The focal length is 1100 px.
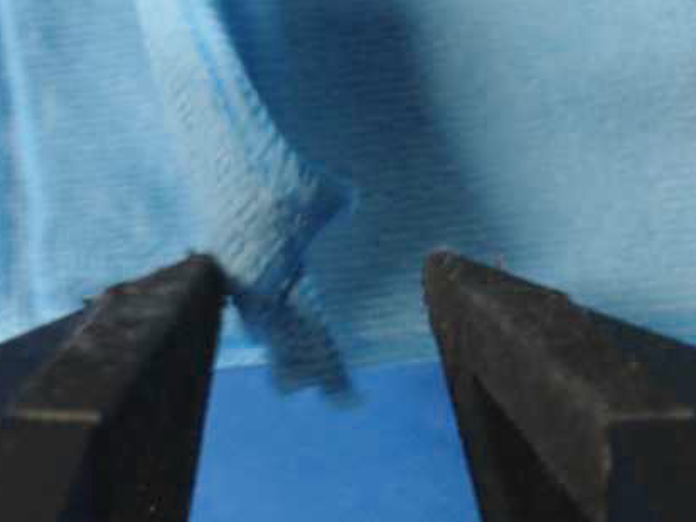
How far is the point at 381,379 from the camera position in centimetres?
20.9

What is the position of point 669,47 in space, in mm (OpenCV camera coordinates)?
(57, -38, 197)

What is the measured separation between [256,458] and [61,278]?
1.98 inches

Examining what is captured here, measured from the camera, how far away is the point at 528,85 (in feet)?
0.65

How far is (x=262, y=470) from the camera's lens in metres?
0.21

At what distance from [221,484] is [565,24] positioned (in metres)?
0.11

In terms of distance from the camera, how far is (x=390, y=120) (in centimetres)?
19.9

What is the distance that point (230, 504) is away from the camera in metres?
0.21

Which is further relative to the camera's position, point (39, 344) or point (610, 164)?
point (610, 164)

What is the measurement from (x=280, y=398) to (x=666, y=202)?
0.08 m

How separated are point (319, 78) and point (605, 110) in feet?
0.17

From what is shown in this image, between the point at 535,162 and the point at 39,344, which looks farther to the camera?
the point at 535,162

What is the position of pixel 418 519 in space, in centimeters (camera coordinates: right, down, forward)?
(1.3, 4.9, 20.8)

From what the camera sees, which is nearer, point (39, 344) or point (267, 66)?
point (39, 344)

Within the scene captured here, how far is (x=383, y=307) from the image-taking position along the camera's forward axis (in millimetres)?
200

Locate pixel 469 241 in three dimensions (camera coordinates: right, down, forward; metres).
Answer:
(0.022, -0.003, 0.197)

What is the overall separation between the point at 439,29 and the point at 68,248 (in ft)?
0.26

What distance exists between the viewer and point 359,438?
0.21m

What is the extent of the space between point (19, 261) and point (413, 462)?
8.4cm

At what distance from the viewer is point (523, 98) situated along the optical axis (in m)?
0.20

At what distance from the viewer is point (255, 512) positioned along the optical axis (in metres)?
0.21
